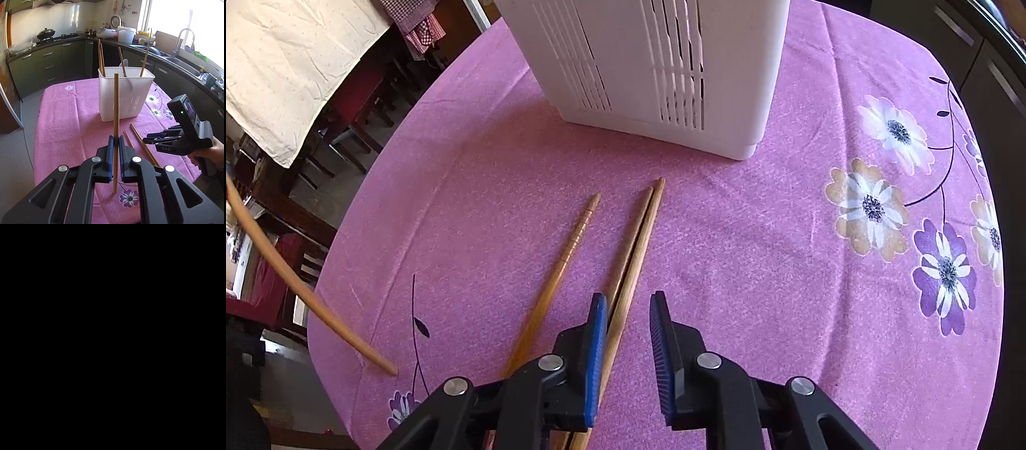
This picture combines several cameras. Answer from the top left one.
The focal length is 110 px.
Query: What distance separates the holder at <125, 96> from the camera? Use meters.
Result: 0.277 meters
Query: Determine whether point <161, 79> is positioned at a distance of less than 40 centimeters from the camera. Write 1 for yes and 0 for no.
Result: 0
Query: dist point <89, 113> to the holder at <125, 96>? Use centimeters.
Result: 14.5 centimeters
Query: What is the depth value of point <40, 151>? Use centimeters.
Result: 23.8 centimeters
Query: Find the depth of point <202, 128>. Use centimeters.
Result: 16.5 centimeters
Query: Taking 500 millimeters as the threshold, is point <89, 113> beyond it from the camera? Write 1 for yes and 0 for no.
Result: 0
